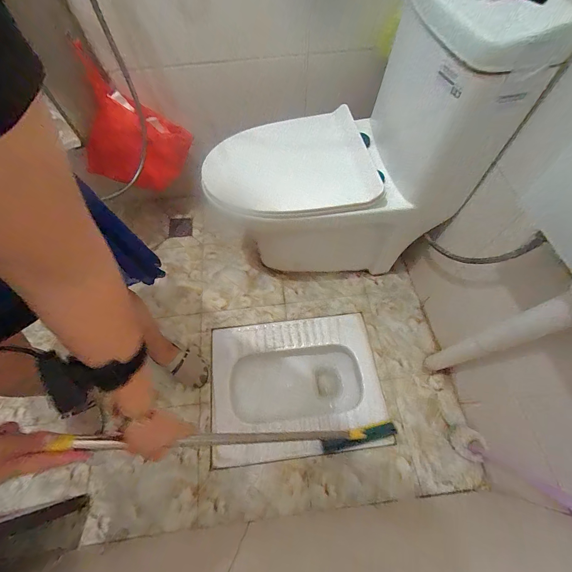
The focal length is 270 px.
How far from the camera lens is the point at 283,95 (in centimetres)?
100.3

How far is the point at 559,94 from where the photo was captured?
0.475 m

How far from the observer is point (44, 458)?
30.5 centimetres

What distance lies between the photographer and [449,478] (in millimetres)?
744

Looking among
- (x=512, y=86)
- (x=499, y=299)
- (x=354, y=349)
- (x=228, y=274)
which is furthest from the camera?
(x=228, y=274)

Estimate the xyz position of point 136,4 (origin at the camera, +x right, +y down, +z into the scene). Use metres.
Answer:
(-0.365, -0.686, 0.664)

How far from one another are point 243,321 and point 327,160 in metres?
0.586

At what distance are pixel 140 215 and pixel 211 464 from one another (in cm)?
96.6

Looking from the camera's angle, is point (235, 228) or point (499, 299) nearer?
point (499, 299)

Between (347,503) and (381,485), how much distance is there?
10.3 cm

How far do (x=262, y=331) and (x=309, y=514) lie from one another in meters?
0.510

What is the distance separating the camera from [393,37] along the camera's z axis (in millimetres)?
673

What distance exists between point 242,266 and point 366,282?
0.473 metres

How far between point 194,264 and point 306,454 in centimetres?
75.4

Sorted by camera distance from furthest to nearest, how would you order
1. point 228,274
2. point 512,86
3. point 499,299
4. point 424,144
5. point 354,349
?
1. point 228,274
2. point 354,349
3. point 424,144
4. point 499,299
5. point 512,86

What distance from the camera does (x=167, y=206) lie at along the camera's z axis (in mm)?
1168

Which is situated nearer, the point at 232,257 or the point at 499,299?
the point at 499,299

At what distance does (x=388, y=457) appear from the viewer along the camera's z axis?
2.530 feet

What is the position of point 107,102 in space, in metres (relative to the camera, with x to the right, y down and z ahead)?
(-0.487, -0.500, 0.742)

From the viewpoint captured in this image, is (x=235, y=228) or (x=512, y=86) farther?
(x=235, y=228)

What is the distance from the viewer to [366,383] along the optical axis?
2.865ft

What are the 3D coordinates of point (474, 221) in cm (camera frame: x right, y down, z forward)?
(50.5, -17.3, 73.0)

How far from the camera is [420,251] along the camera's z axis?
0.894m
